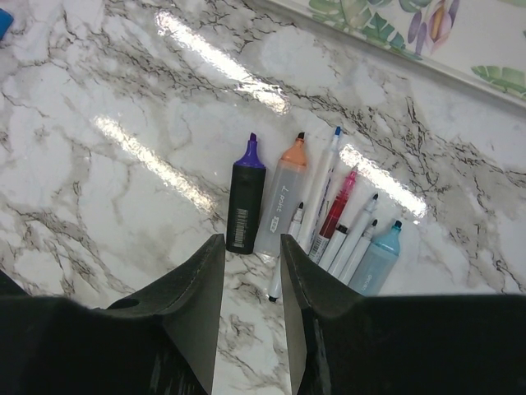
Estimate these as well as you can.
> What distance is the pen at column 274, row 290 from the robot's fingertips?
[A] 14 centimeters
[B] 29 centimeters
[A] 14 centimeters
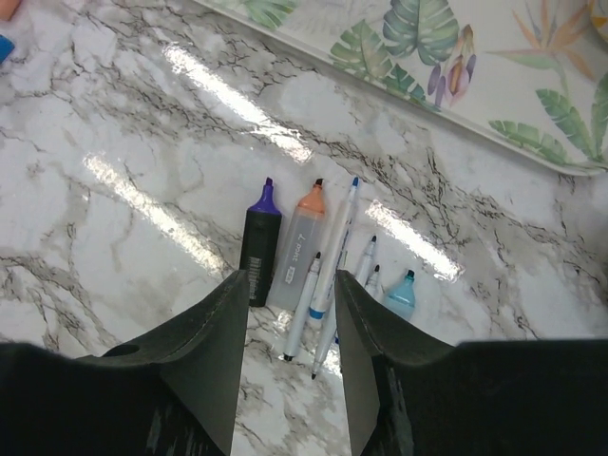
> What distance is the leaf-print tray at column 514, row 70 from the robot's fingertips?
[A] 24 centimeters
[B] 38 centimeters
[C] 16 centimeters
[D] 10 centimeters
[A] 24 centimeters
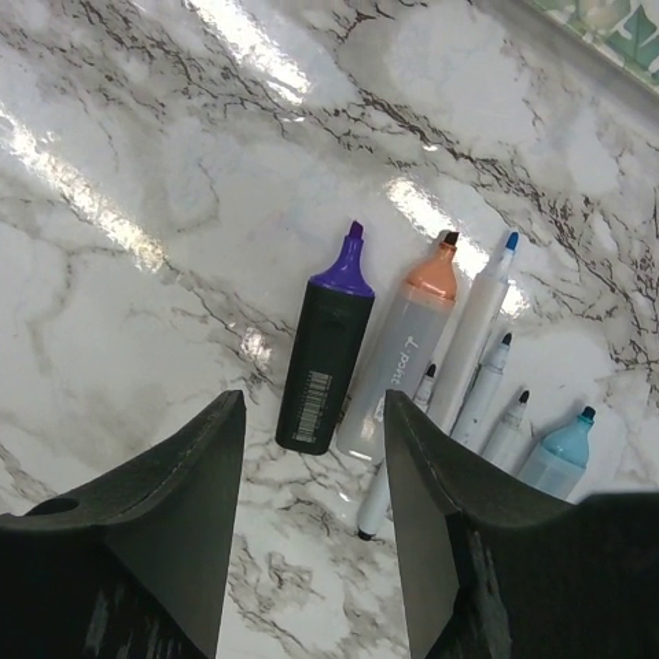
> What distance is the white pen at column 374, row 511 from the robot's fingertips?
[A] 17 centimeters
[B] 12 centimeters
[B] 12 centimeters
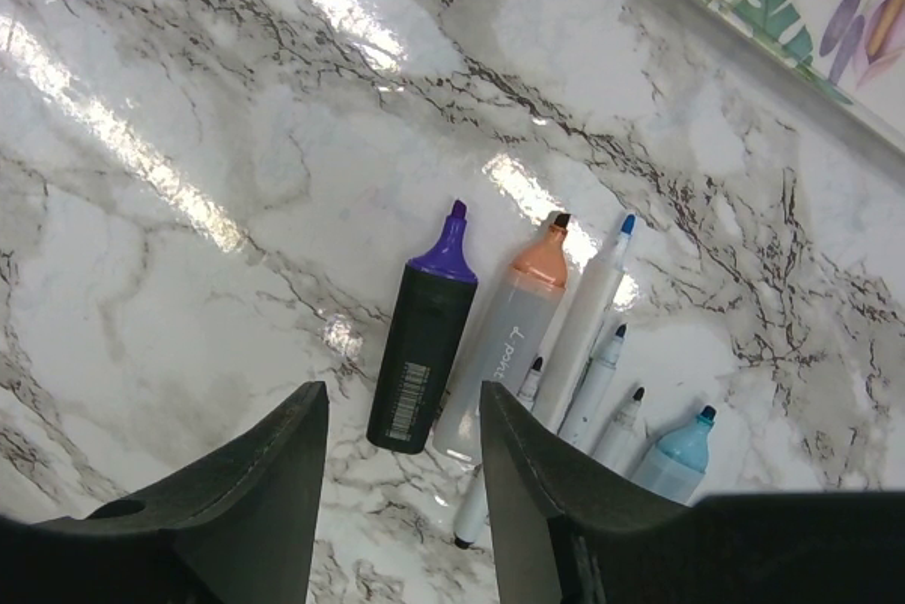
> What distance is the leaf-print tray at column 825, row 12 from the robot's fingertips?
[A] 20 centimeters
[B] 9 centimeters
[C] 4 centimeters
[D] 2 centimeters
[A] 20 centimeters
